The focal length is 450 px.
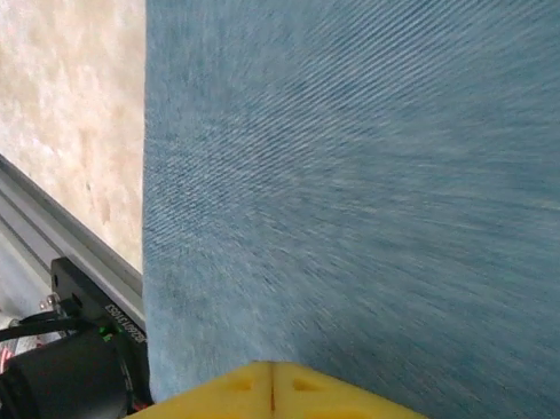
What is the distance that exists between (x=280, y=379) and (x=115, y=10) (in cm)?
21.5

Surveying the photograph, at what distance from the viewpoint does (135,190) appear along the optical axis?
0.246m

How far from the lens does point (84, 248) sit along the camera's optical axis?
31.3 centimetres

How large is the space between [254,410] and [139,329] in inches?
9.15

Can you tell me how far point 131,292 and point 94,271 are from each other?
48mm

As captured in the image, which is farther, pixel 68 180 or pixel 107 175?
pixel 68 180

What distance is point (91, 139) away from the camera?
0.890 feet

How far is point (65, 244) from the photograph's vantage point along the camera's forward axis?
33.3cm

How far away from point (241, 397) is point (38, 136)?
12.55 inches

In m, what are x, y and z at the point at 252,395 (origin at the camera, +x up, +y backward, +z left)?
(-0.031, -0.075, 0.005)

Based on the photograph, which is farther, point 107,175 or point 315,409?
point 107,175

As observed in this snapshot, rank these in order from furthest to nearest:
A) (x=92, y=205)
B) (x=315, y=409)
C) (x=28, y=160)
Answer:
1. (x=28, y=160)
2. (x=92, y=205)
3. (x=315, y=409)

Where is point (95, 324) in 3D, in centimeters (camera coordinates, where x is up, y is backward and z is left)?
(-7.6, -29.1, 12.1)

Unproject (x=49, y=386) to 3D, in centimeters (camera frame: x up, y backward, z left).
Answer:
(-9.5, -23.6, 12.4)

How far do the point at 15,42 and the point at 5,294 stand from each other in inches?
10.79

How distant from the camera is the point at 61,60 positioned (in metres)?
0.279

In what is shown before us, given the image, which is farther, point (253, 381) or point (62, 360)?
point (62, 360)

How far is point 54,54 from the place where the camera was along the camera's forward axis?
0.285 m

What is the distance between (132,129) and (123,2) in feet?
0.205

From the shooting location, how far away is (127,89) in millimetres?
233

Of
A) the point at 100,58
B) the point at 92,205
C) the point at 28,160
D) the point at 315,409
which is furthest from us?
the point at 28,160

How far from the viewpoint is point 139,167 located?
0.785ft

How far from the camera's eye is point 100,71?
249mm
